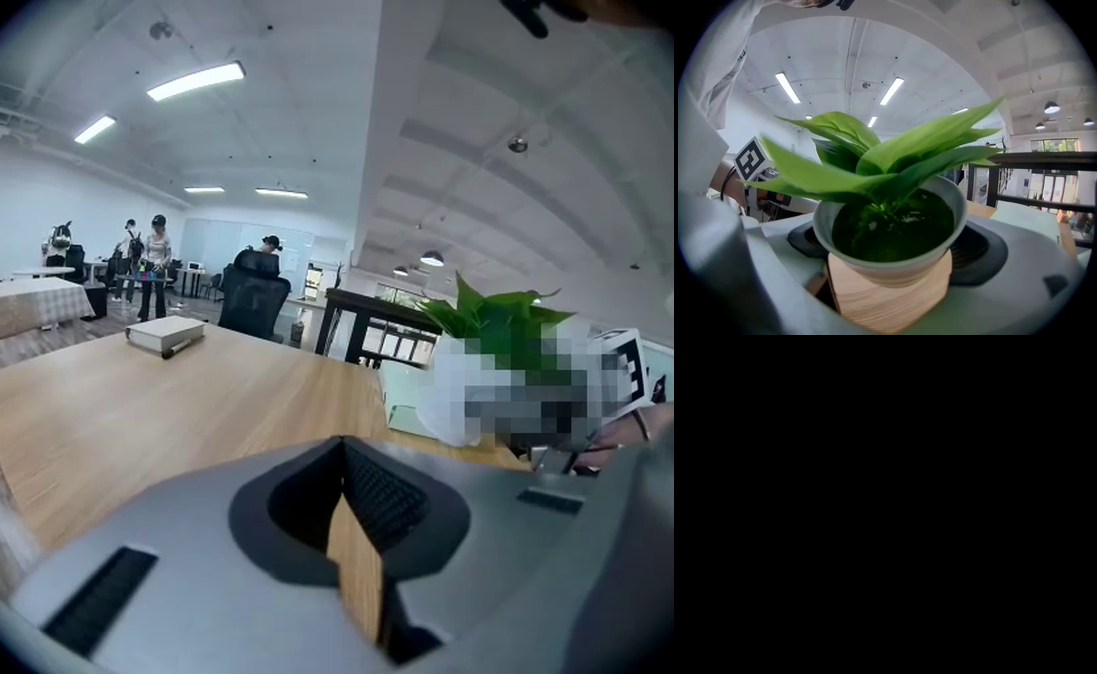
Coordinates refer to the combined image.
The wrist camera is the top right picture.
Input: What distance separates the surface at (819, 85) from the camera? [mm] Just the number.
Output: 2202
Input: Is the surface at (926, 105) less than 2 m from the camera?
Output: no
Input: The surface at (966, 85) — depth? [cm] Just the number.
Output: 257.4
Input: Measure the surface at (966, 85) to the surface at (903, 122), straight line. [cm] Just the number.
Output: 413.3
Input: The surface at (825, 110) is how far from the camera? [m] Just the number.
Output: 3.700
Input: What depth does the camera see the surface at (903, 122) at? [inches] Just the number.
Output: 240.5
